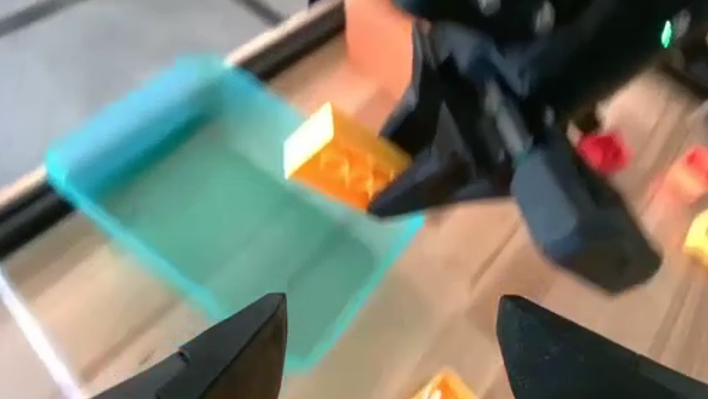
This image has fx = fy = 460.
- Which way should the wrist camera pan, left or right, to bring the orange-red block seen at (695,173) to the middle of the image?
= right
- First claim: the red block seen at (604,149) is not nearer the camera than the yellow block seen at (341,159). Second claim: the yellow block seen at (341,159) is not nearer the camera than the red block seen at (604,149). Which is accurate, the second claim or the first claim?
= the first claim
- Between the orange-red block seen at (695,173) and the yellow block seen at (341,159), which would max() with key set to pixel x return, the yellow block seen at (341,159) or the orange-red block seen at (695,173)?
= the orange-red block
- To slide the red block seen at (604,149) away from the yellow block seen at (341,159), which way should I push it, right or left, from the camera's view?
= right
